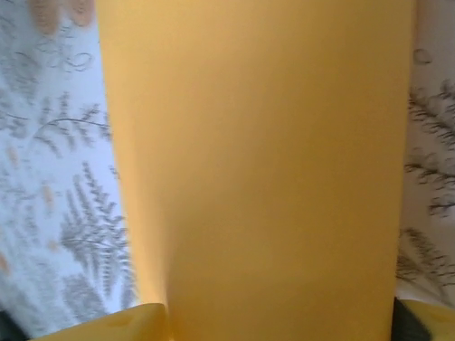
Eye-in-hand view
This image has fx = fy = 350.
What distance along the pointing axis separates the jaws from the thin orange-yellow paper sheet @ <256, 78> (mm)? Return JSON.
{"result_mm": 10}
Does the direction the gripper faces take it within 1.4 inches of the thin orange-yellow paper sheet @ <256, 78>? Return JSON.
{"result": false}
